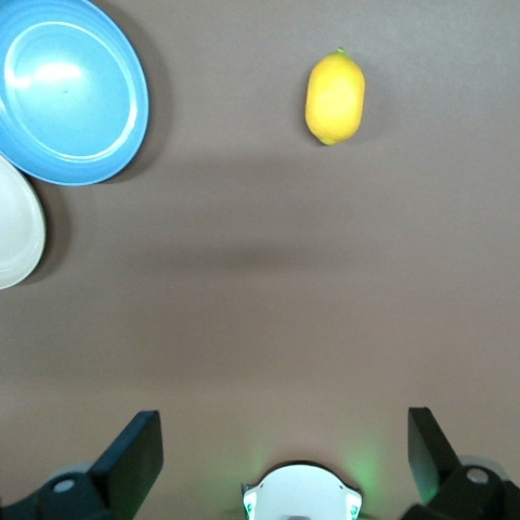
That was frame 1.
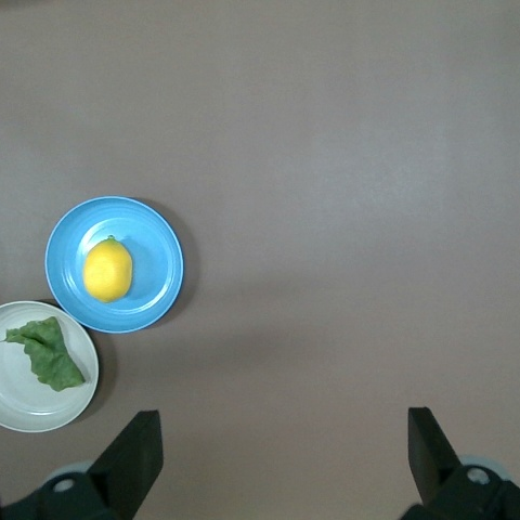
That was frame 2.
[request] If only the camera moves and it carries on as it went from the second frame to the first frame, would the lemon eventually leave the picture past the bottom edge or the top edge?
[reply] the top edge
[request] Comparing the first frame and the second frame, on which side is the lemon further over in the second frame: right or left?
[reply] left
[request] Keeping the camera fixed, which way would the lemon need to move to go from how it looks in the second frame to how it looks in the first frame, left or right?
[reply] right
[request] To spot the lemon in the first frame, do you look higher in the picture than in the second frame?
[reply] yes
